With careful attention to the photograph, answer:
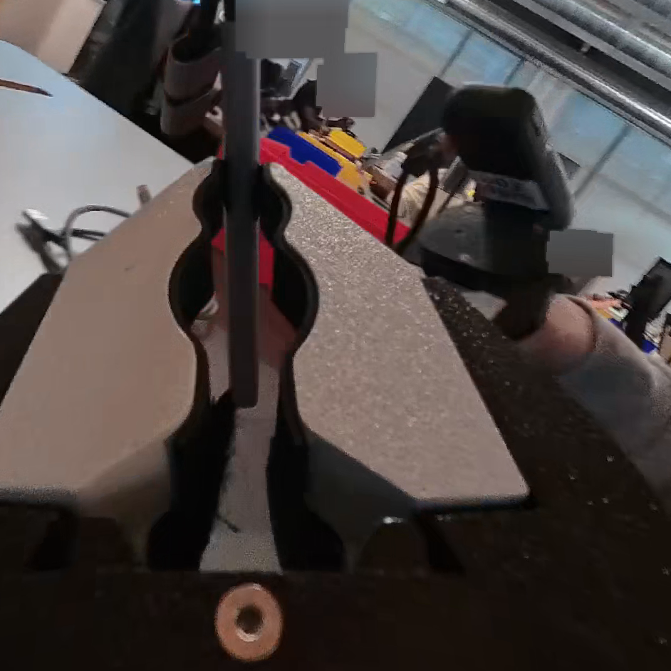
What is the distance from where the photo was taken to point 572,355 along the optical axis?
1.177 ft

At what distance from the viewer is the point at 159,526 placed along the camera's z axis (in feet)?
0.66

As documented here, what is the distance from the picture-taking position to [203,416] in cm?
7.4

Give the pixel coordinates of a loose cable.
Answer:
(53, 231)

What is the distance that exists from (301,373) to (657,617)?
0.04 m

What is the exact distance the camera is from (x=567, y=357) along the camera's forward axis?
35.7 centimetres

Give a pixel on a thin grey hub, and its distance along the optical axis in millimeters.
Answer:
(241, 125), 119 millimeters

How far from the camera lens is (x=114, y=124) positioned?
26.99 inches

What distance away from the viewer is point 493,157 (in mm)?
302

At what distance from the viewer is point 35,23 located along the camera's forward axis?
3.70 meters

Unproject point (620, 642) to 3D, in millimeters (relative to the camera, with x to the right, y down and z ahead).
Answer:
(24, 26, 63)

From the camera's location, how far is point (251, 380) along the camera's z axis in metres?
0.16

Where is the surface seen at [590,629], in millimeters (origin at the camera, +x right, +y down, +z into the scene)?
(22, 26, 64)
